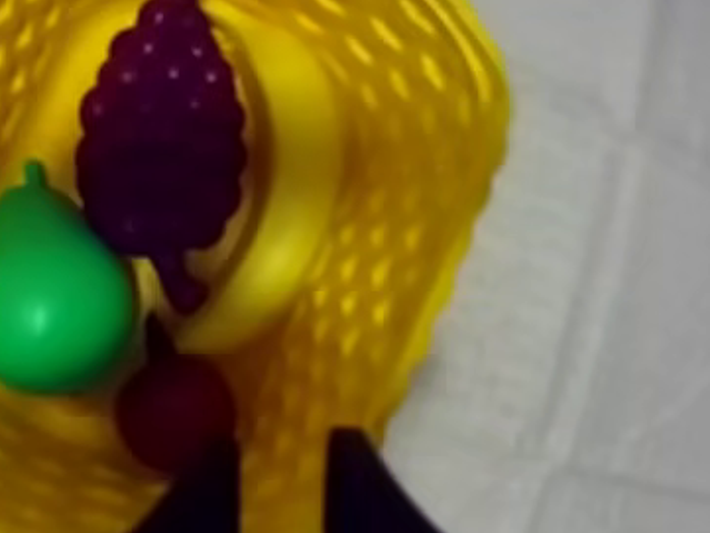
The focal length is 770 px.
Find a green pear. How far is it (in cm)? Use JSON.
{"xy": [42, 297], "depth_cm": 23.9}
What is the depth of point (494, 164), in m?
0.225
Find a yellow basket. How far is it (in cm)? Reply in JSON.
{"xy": [435, 128], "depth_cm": 25.3}
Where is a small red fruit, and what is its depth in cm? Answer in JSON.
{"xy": [176, 410], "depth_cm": 26.6}
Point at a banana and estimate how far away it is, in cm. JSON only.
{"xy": [288, 209], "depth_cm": 28.7}
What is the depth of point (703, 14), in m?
0.358
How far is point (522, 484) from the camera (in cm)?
33.5
